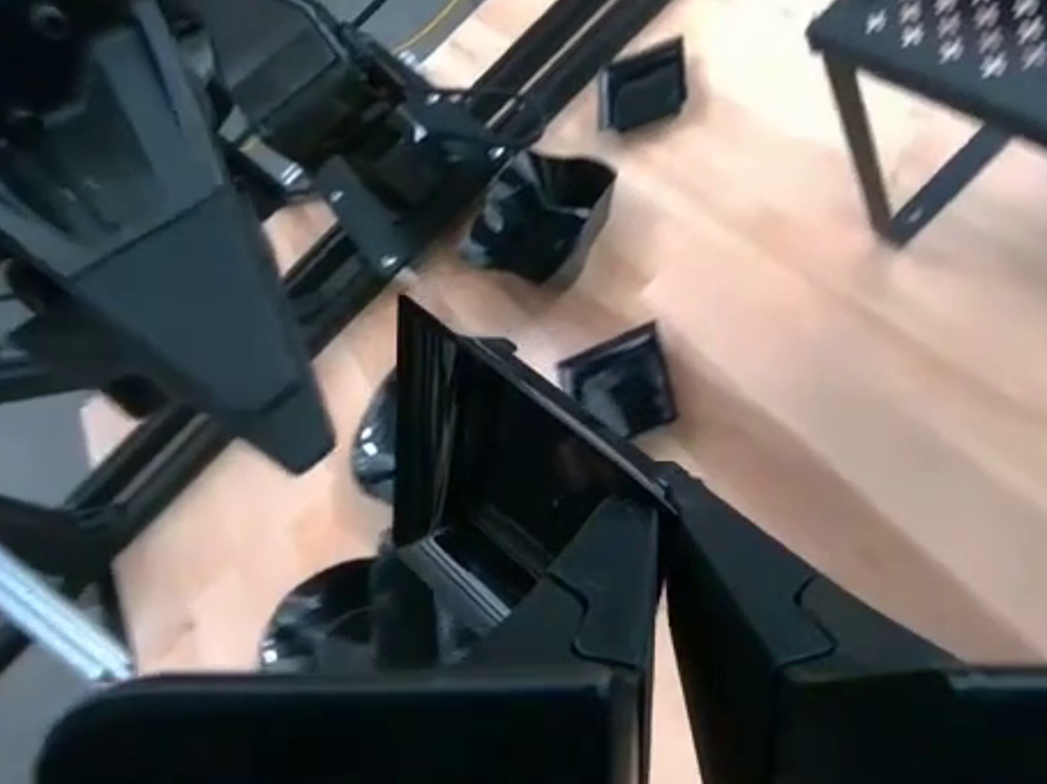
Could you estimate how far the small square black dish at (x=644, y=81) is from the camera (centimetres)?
49.8 cm
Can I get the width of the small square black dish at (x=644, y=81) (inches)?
2.3 in
